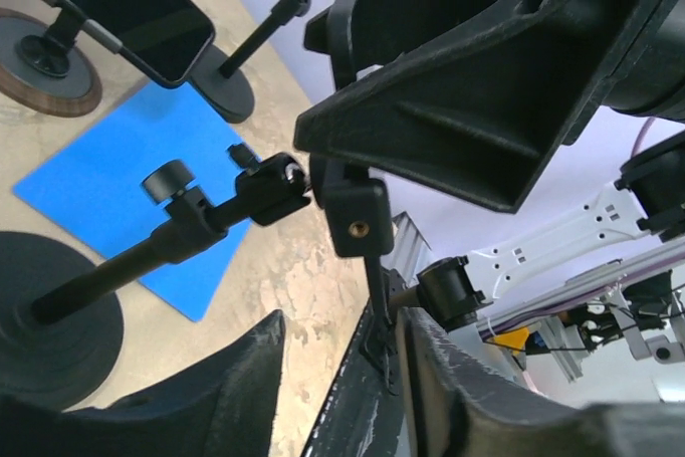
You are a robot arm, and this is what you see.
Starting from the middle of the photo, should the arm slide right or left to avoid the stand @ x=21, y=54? right
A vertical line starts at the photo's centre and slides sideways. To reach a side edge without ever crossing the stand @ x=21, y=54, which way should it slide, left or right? right
